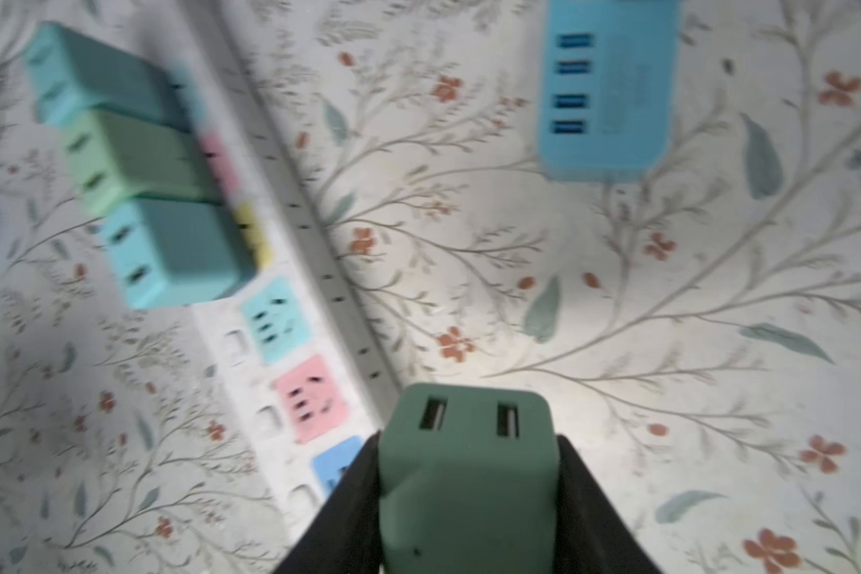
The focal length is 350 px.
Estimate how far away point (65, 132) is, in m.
0.147
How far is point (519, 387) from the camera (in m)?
0.178
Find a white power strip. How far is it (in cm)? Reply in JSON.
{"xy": [175, 27], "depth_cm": 18.8}
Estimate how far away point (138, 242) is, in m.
0.139
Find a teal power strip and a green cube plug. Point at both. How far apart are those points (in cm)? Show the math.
Teal power strip: at (612, 36), depth ≈ 13.2 cm
Green cube plug: at (131, 158), depth ≈ 14.7 cm
Difference across the image ≈ 20.2 cm
Depth difference = 14.7 − 13.2 = 1.5 cm
Straight-line distance = √(difference across the image² + depth difference²) = √(20.2² + 1.5²) = 20.3 cm
